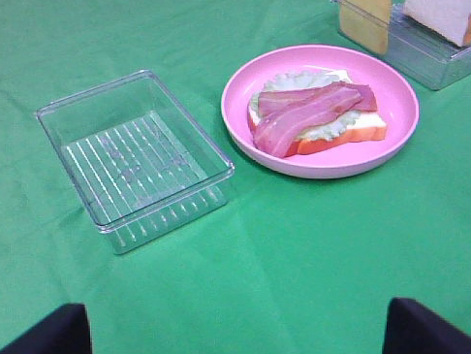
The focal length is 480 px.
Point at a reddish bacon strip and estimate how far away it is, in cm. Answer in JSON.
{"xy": [274, 133], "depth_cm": 49.5}
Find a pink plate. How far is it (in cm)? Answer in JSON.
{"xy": [348, 159], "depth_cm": 49.8}
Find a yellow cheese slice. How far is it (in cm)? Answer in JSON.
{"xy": [365, 25], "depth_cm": 60.9}
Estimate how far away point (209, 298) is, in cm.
40.4
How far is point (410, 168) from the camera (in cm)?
49.4
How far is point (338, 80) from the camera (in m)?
0.545
